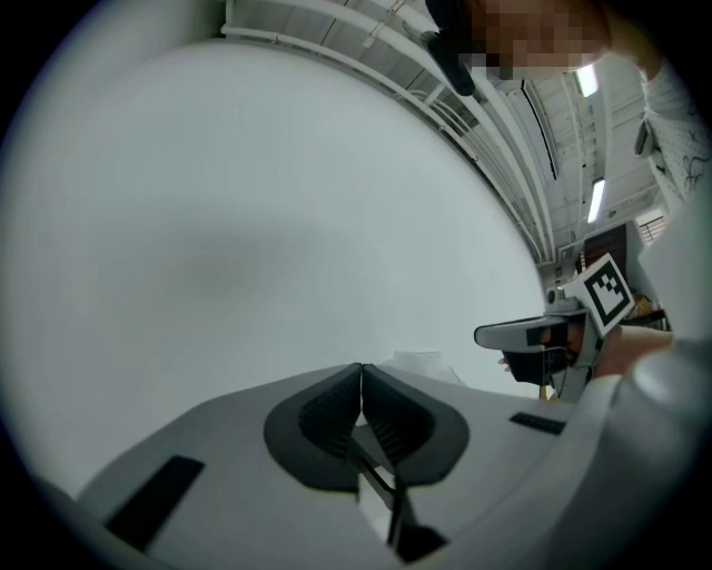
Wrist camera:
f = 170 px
Q1. How far away from the viewer does the surface at (452, 349) sit?
A1. 287 mm

Q2. From where this photo was taken, how far away is the surface at (200, 300)?
A2. 125 mm

Q3. distance from camera to the surface at (392, 266)?
A3. 255 mm

Q4. Estimate the distance between the camera and the surface at (346, 186).
A4. 250 mm

Q5. Please tell me the depth of the surface at (345, 297) as seen from the camera.
A5. 203 mm

